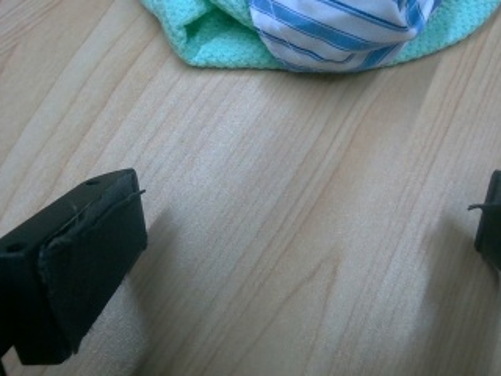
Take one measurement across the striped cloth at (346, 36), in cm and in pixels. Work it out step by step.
True span ≈ 4.7 cm
Opposite edges: (259, 36), (417, 36)
Span in pixels = 417 − 259 = 158 px
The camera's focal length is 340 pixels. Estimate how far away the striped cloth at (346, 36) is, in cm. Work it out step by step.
Depth = focal length × true span ÷ span in pixels = 340 × 4.7 ÷ 158 = 10.1 cm
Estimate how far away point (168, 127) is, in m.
0.110
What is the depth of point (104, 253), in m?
0.070
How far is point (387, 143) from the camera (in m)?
0.109
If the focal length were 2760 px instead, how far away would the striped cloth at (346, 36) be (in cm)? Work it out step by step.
Depth = focal length × true span ÷ span in pixels = 2760 × 4.7 ÷ 158 = 82.1 cm
